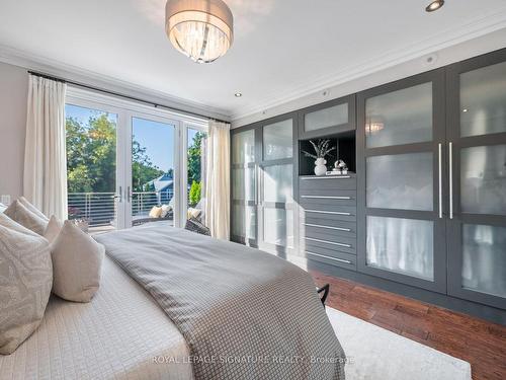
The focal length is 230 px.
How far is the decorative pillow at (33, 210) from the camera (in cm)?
147.6
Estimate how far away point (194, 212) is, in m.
4.06
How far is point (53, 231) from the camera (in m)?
1.21
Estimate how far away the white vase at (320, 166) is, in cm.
316.8
